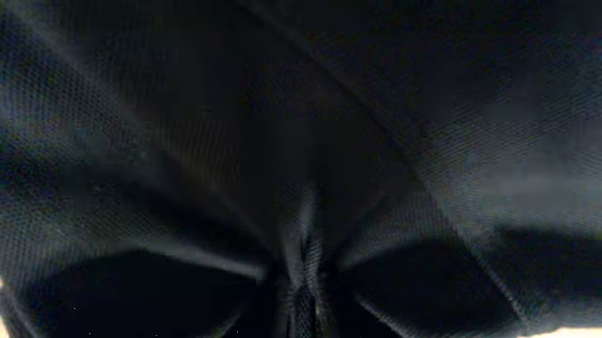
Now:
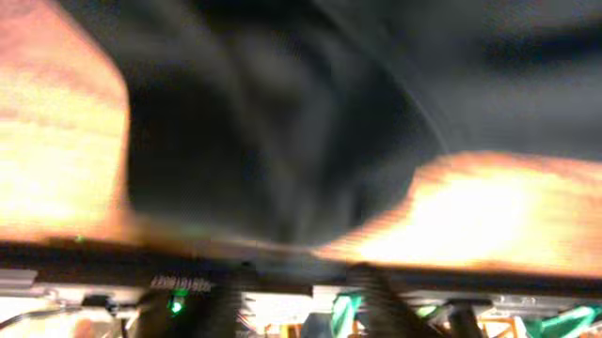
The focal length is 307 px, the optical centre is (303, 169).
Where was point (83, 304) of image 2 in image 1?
out of view
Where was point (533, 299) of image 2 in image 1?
out of view
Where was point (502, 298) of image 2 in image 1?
out of view
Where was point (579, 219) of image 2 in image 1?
out of view
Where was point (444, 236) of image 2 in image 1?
out of view
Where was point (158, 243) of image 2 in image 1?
out of view
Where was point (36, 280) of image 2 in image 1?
out of view
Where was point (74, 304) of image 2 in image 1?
out of view
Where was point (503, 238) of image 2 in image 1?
out of view
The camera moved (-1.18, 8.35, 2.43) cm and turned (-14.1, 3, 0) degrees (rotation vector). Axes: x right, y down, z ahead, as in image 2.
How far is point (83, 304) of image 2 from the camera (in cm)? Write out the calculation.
Match in image 1: out of view, so can't triangulate
Depth: about 22.2 cm
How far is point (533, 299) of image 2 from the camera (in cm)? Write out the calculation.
Match in image 1: out of view, so can't triangulate
Depth: about 27.3 cm
